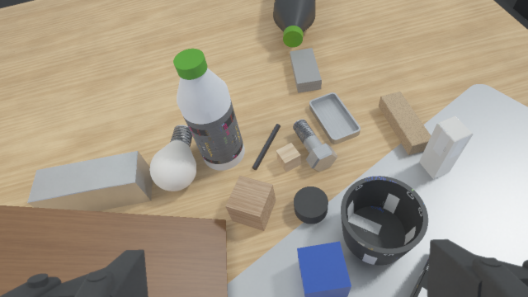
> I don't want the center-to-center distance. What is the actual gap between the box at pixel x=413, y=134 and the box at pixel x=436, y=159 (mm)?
10 millimetres.
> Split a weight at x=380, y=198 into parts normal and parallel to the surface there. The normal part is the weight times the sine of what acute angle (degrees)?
6°.
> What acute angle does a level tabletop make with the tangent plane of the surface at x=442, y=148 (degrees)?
90°.
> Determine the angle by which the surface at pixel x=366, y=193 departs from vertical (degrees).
6°.
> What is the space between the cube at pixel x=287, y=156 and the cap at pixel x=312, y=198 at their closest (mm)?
38 millimetres.
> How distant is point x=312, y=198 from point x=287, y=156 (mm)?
62 millimetres.
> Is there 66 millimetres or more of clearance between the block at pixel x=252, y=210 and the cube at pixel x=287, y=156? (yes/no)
No.
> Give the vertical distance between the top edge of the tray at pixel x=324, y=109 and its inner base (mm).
8 millimetres.
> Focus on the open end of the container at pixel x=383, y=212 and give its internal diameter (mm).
70 millimetres.
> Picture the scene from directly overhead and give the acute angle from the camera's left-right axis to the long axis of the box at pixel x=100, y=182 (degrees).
8°.
